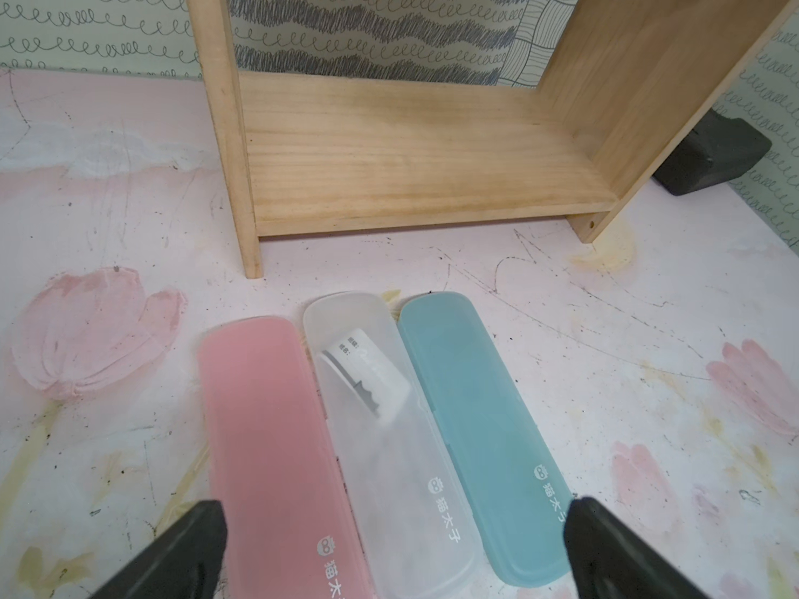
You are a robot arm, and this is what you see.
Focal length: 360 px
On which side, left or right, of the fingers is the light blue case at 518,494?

Right.

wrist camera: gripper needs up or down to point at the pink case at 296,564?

Down.

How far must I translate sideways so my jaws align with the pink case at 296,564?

Left 6 cm.

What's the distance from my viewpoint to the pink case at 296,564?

22 cm.

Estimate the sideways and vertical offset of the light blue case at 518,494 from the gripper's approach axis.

Right 9 cm, then down 14 cm.

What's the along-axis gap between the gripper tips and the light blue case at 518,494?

11 cm.

